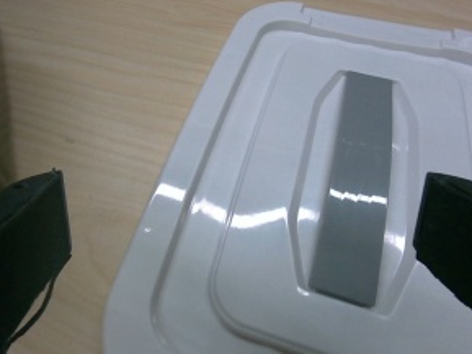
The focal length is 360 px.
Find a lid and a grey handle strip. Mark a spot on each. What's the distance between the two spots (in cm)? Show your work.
Lid: at (219, 292), depth ≈ 13.5 cm
Grey handle strip: at (345, 273), depth ≈ 13.8 cm
Gap in the image plane ≈ 4.9 cm
Depth gap = 13.8 − 13.5 = 0.3 cm
Total distance = √(gap in the image plane² + depth gap²) = √(4.9² + 0.3²) = 4.9 cm
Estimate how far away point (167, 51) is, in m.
0.229
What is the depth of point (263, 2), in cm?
25.7
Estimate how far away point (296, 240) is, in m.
0.146
